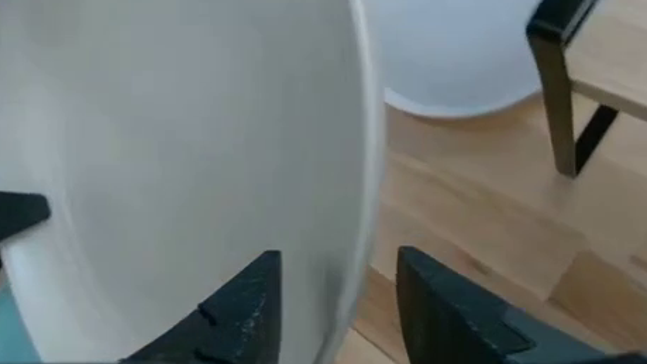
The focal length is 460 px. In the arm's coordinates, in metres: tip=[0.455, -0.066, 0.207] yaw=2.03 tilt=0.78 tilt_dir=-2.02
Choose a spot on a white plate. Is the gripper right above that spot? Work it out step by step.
White plate: pixel (183, 106)
Where the gripper would land: (340, 267)
Gap right in the image ≈ -0.072 m
Gap up in the image ≈ 0.064 m
Image right, in the arm's axes = (cos(yaw), sin(yaw)) = (cos(2.03), sin(2.03)) = (-0.443, 0.896)
Image up, in the arm's axes = (-sin(yaw), cos(yaw)) = (-0.896, -0.443)
Move = gap right · image right + gap up · image up = -0.072 · (-0.443, 0.896) + 0.064 · (-0.896, -0.443) = (-0.025, -0.093) m
Goal = tip + move = (0.455, -0.066) + (-0.025, -0.093) = (0.430, -0.159) m
Length of the move = √((-0.025)² + (-0.093)²) = 0.096 m
Lined up (within 0.02 m)? 0.096 ≥ 0.02, so no
